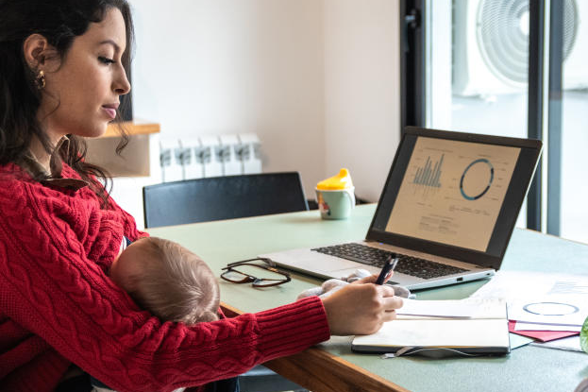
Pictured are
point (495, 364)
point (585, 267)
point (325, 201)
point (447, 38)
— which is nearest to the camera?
point (495, 364)

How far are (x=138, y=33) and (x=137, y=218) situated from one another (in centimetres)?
87

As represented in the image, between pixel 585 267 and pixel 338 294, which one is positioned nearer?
pixel 338 294

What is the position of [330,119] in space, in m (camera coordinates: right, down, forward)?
(0.16, -0.34, 4.23)

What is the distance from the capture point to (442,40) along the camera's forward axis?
3.68 metres

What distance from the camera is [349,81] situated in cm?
408

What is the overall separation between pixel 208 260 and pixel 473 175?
0.50m

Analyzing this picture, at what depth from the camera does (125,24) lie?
1405 mm

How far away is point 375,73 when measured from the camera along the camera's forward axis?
390 centimetres

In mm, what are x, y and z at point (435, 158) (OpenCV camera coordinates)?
(261, -70, 1753)

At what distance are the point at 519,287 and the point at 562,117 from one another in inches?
73.7

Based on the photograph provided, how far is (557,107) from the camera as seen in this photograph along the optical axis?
3.19m

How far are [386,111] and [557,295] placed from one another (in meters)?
2.50

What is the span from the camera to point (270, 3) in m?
4.09

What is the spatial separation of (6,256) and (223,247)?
2.36 feet

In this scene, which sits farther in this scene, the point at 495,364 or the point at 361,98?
the point at 361,98

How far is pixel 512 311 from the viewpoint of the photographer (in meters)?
1.33

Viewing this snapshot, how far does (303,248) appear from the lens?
1.74 m

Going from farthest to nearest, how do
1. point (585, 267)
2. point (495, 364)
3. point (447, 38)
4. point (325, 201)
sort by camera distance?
point (447, 38) > point (325, 201) > point (585, 267) > point (495, 364)

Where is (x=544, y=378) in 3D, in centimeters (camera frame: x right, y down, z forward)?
(28, 20, 107)

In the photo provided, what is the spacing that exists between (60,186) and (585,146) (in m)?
2.30

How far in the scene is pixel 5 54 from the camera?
4.17 feet

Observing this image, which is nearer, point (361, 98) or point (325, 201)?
point (325, 201)
